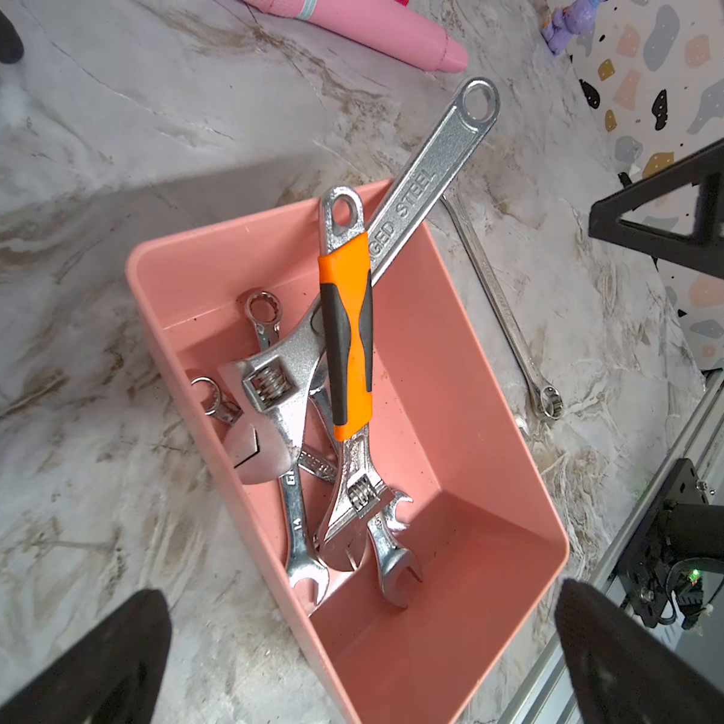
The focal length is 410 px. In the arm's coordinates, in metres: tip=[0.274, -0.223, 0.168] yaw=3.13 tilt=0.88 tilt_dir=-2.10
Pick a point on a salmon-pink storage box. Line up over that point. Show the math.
Salmon-pink storage box: pixel (400, 665)
Going straight down, the gripper lands at: (269, 561)
Gap right in the image ≈ 0.093 m
Gap up in the image ≈ -0.063 m
Image right, in the arm's axes = (cos(yaw), sin(yaw)) = (cos(3.13), sin(3.13)) = (-1.000, 0.012)
Image up, in the arm's axes = (-sin(yaw), cos(yaw)) = (-0.012, -1.000)
Move = gap right × image right + gap up × image up = 0.093 × (-1.000, 0.012) + (-0.063) × (-0.012, -1.000) = (-0.092, 0.064) m
New position = tip + move = (0.274, -0.223) + (-0.092, 0.064) = (0.182, -0.159) m
Distance to move = √((-0.092)² + 0.064²) = 0.112 m
Lined up before moving (within 0.02 m)? 0.112 ≥ 0.02, so no
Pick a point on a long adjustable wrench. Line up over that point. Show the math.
Long adjustable wrench: pixel (268, 381)
Going straight down, the gripper lands at: (269, 561)
Gap right in the image ≈ 0.010 m
Gap up in the image ≈ 0.078 m
Image right, in the arm's axes = (cos(yaw), sin(yaw)) = (cos(3.13), sin(3.13)) = (-1.000, 0.012)
Image up, in the arm's axes = (-sin(yaw), cos(yaw)) = (-0.012, -1.000)
Move = gap right × image right + gap up × image up = 0.010 × (-1.000, 0.012) + 0.078 × (-0.012, -1.000) = (-0.011, -0.078) m
New position = tip + move = (0.274, -0.223) + (-0.011, -0.078) = (0.263, -0.301) m
Distance to move = √((-0.011)² + (-0.078)²) = 0.079 m
Lined up before moving (within 0.02 m)? 0.079 ≥ 0.02, so no
